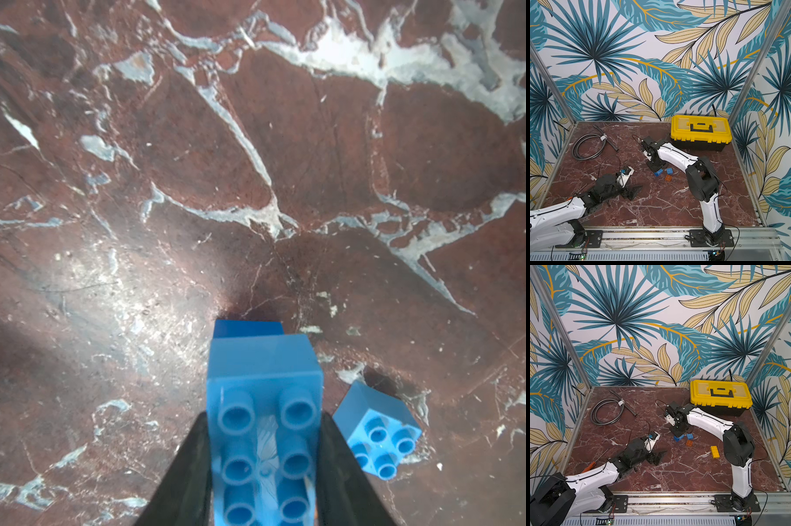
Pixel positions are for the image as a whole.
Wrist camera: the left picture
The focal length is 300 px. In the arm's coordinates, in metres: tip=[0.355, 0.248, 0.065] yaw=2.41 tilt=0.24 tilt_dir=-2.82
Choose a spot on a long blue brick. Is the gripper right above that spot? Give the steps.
Long blue brick: at (258, 359)
Going straight down, the gripper lands at: (264, 427)
Error right in the picture ≈ -0.003 m
Error up in the picture ≈ 0.026 m
Picture right, in the arm's axes = (cos(yaw), sin(yaw)) = (cos(2.41), sin(2.41)) = (-0.744, 0.668)
Picture up, in the arm's axes = (-sin(yaw), cos(yaw)) = (-0.668, -0.744)
Move = error right × picture right + error up × picture up = -0.003 × (-0.744, 0.668) + 0.026 × (-0.668, -0.744) = (-0.015, -0.021) m
Target = tip + move = (0.355, 0.248) + (-0.015, -0.021) = (0.340, 0.227) m
Length of the move = √((-0.015)² + (-0.021)²) = 0.026 m
Lined up (within 0.02 m)? 0.026 ≥ 0.02, so no
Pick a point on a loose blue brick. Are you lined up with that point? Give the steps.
Loose blue brick: at (371, 410)
Going straight down, the gripper lands at: (264, 427)
Error right in the picture ≈ 0.055 m
Error up in the picture ≈ -0.027 m (measured in the arm's xy plane; from this camera angle, the point appears above the landing spot)
Picture right, in the arm's axes = (cos(yaw), sin(yaw)) = (cos(2.41), sin(2.41)) = (-0.744, 0.668)
Picture up, in the arm's axes = (-sin(yaw), cos(yaw)) = (-0.668, -0.744)
Move = error right × picture right + error up × picture up = 0.055 × (-0.744, 0.668) + (-0.027) × (-0.668, -0.744) = (-0.023, 0.057) m
Target = tip + move = (0.355, 0.248) + (-0.023, 0.057) = (0.332, 0.305) m
Length of the move = √((-0.023)² + 0.057²) = 0.061 m
Lined up (within 0.02 m)? 0.061 ≥ 0.02, so no
